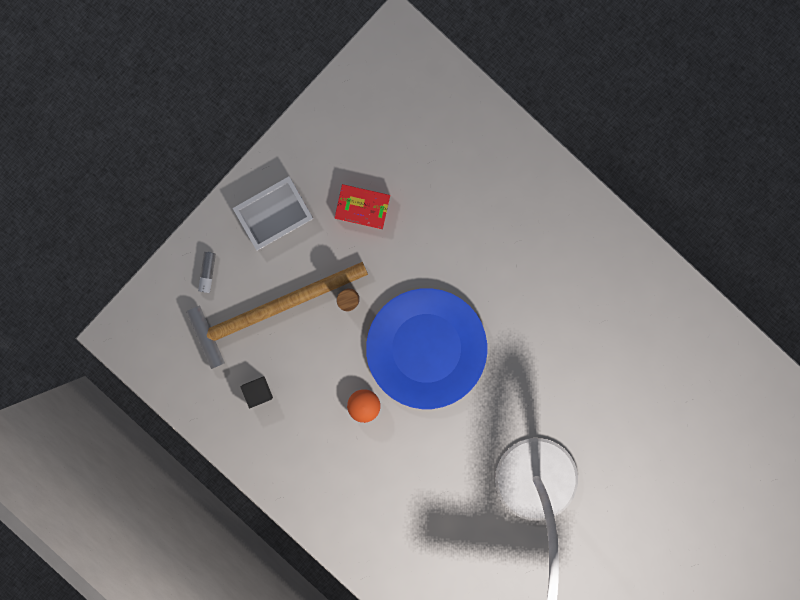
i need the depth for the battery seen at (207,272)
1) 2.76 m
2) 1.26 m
1
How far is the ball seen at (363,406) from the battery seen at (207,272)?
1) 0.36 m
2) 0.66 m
1
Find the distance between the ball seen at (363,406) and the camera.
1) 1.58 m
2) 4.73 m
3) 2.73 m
3
